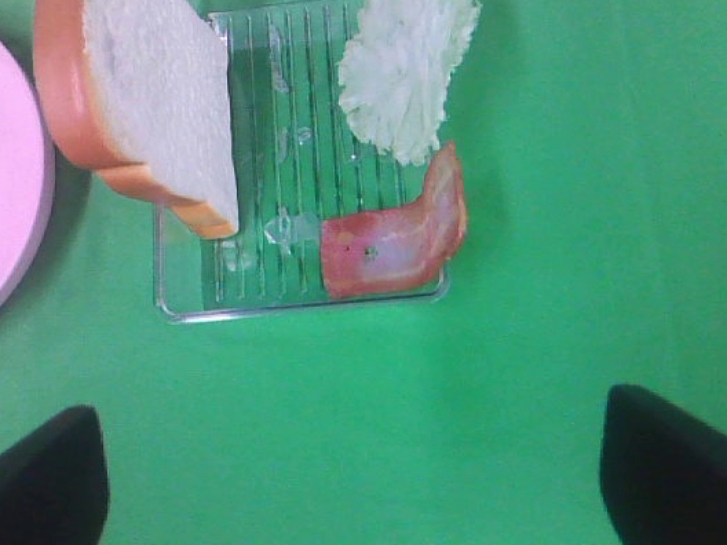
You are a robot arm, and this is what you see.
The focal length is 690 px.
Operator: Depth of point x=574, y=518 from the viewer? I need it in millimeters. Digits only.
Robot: 324
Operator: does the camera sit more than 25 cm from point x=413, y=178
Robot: yes
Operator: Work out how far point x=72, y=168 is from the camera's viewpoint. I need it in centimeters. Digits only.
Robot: 37.1
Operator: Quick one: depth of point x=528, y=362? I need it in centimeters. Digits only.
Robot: 33.7
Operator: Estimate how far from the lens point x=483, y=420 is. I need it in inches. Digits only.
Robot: 13.1
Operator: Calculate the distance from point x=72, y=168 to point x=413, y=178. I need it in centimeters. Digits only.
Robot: 18.5
